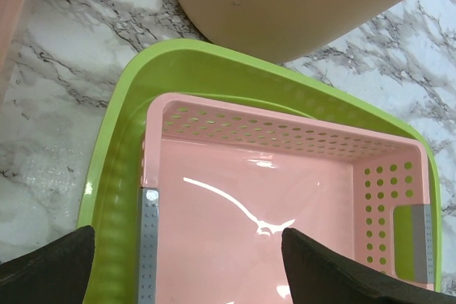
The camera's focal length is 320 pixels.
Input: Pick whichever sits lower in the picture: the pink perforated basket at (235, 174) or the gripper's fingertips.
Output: The gripper's fingertips.
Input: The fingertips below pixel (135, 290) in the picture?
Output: No.
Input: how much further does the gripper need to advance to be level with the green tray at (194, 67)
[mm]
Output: 152 mm.
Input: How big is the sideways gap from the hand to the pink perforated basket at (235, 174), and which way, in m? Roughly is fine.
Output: Right by 0.04 m.
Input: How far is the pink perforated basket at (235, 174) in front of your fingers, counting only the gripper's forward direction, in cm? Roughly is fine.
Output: 14 cm.
